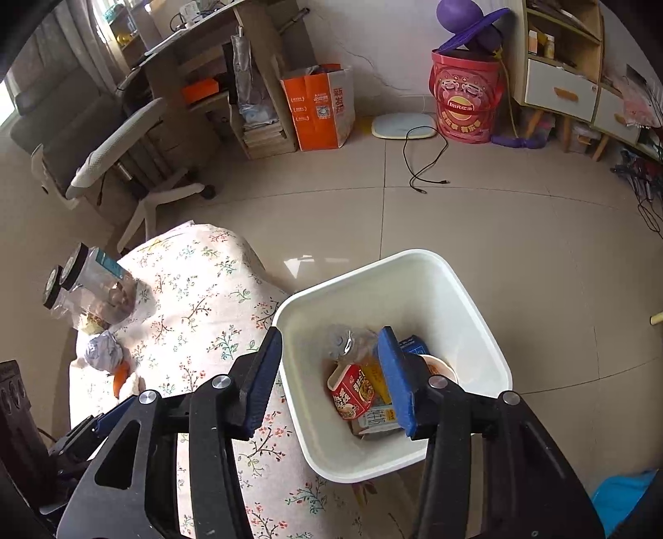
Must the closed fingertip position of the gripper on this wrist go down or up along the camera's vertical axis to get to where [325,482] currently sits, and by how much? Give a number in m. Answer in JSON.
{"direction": "down", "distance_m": 0.191}

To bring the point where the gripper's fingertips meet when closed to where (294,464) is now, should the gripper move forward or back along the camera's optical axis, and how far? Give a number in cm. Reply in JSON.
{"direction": "forward", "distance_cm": 7.6}

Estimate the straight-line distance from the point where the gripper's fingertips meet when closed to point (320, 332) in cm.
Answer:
22.1

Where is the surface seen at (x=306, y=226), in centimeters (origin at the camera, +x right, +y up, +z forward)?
(-7.4, 13.2, 74.8)

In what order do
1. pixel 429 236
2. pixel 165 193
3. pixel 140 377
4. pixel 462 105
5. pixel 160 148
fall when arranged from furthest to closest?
pixel 160 148 → pixel 165 193 → pixel 462 105 → pixel 429 236 → pixel 140 377

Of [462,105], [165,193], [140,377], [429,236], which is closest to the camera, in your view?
[140,377]

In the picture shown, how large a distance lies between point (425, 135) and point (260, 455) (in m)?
1.06

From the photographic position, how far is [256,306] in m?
0.32

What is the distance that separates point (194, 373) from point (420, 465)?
42.5 cm

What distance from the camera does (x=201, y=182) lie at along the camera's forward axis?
1097mm

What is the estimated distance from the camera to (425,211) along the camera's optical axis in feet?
2.20

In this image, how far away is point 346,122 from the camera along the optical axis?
0.90 metres

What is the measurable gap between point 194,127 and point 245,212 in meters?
0.75

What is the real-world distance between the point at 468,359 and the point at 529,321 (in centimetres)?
31.9

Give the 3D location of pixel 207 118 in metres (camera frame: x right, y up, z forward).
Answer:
(-0.730, 0.902, 1.184)

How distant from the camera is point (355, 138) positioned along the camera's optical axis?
3.136 feet

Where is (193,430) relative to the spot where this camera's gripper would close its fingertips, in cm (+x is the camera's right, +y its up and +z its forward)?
(-3.9, -0.8, -7.6)

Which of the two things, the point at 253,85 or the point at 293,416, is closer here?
the point at 293,416

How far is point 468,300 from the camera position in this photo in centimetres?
25.1

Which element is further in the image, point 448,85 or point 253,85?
point 253,85

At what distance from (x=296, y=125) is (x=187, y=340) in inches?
34.66

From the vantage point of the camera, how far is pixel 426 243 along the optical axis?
61.6 centimetres

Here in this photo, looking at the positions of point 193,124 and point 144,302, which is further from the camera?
point 193,124

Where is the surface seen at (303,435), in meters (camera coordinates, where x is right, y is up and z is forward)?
(-0.028, -0.163, 0.214)

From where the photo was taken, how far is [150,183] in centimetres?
106.9

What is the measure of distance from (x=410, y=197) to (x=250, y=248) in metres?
0.49

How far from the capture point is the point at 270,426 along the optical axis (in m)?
0.23
